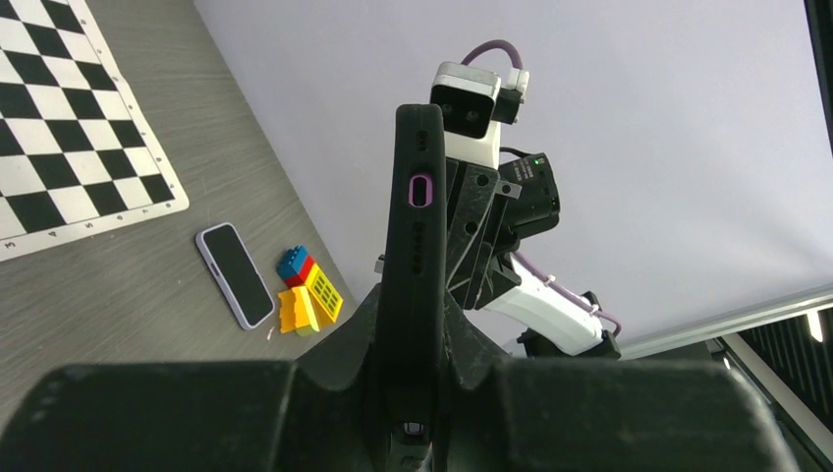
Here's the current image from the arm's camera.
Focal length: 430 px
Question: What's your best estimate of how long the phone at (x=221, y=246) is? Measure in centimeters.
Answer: 15.4

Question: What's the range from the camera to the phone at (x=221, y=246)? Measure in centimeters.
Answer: 59.5

